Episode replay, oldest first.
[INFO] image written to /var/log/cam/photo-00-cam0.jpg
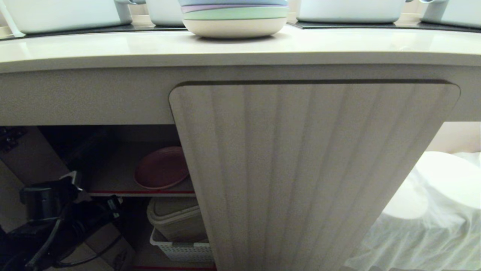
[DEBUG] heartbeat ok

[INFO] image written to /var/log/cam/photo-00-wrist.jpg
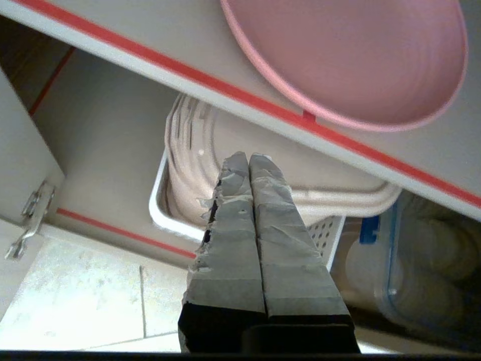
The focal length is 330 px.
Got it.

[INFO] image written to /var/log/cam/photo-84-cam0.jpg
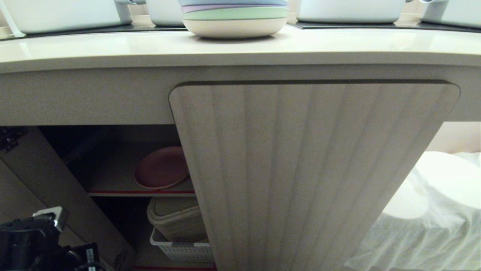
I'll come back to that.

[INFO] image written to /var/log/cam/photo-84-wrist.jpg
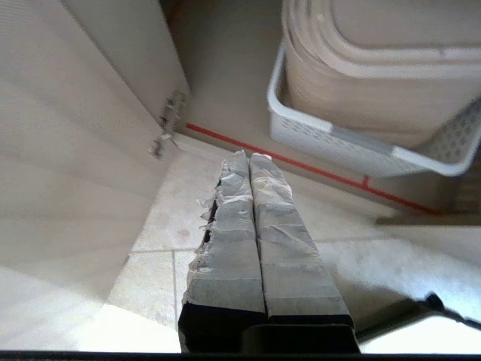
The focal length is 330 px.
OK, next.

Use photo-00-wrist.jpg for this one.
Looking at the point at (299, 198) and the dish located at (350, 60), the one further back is the point at (299, 198).
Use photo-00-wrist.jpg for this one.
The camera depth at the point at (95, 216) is 21 inches.
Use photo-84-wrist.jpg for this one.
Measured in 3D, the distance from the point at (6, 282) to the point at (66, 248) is 3 inches.
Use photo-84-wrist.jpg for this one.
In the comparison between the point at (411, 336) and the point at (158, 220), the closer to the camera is the point at (411, 336).
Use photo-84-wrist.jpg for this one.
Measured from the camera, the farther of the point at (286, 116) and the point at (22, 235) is the point at (286, 116).
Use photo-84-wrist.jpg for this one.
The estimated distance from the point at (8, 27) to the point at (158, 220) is 20 inches.
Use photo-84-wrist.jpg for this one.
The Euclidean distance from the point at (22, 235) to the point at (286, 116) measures 12 inches.
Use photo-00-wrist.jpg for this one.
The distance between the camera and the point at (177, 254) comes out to 22 inches.
